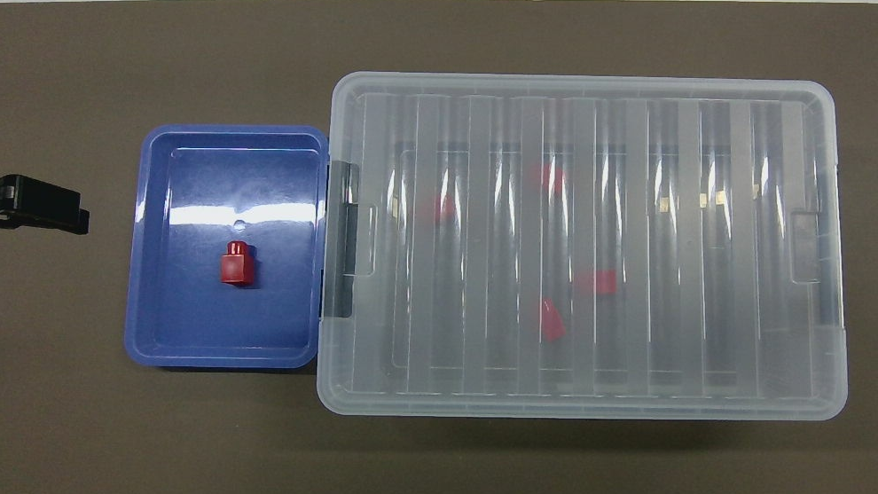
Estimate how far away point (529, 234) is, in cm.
69.4
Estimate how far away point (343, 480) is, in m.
0.821
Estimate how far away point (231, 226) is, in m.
0.853
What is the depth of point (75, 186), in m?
0.876
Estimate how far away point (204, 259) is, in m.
0.849
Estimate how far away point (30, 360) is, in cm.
84.2
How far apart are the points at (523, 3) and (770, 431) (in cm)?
70.1
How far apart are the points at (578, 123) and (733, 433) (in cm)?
47.7
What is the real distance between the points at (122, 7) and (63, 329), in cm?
47.8
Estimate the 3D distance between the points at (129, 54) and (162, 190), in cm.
21.8
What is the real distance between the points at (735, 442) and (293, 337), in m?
0.623
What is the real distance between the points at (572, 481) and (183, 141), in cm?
71.8
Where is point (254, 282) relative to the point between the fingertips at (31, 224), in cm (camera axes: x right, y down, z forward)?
5.9, 6.4, 31.1
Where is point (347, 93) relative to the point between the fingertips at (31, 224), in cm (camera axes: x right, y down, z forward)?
22.8, -16.0, 16.8
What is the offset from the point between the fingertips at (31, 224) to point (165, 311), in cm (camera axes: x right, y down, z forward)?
-6.6, 10.5, 31.1
